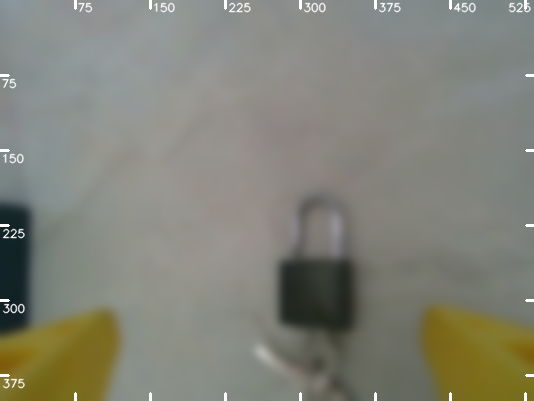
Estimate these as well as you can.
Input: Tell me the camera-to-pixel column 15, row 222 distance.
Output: around 25 cm
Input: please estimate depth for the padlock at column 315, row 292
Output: around 14 cm
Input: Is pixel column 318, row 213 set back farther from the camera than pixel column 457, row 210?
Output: yep
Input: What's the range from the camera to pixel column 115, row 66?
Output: around 25 cm
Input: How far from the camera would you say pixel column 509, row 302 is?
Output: around 12 cm
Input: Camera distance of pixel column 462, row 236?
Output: around 13 cm
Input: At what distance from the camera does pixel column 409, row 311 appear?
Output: around 13 cm
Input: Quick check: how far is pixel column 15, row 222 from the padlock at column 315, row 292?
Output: around 24 cm
